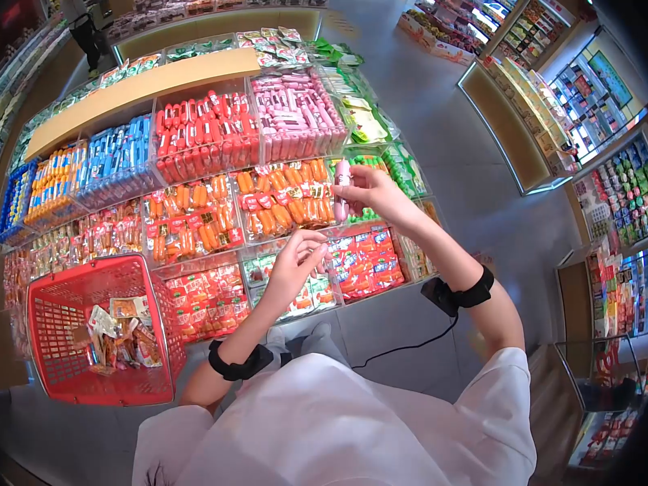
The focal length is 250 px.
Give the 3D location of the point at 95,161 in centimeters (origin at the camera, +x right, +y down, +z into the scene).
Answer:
(-63.2, -23.4, 44.9)

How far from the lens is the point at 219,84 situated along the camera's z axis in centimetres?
57.9

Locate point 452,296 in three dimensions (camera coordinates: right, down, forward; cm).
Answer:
(17.8, 7.2, 30.5)

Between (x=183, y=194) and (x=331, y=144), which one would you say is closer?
(x=183, y=194)

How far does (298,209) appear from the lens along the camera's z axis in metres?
0.649

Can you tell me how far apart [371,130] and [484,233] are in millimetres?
1780

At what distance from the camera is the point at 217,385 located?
0.965ft

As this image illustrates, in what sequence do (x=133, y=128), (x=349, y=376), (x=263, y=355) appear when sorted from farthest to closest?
(x=133, y=128)
(x=349, y=376)
(x=263, y=355)

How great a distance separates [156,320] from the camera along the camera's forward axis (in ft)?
1.283

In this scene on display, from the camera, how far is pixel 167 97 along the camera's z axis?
517mm

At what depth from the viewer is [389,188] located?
29.7 cm

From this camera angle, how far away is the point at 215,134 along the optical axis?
1.694 feet

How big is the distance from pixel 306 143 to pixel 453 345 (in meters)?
0.916

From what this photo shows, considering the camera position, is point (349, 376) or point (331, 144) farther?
point (331, 144)

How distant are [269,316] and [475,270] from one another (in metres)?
0.278

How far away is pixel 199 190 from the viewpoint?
1.950ft

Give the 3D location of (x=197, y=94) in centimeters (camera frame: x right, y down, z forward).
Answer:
(-34.8, -42.7, 54.9)

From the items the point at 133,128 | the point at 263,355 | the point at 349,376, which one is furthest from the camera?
the point at 133,128

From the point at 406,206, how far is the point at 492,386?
0.248 meters

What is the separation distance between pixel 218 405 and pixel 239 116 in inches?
25.24

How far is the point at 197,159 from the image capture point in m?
0.525

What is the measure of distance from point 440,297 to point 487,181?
233.9 cm
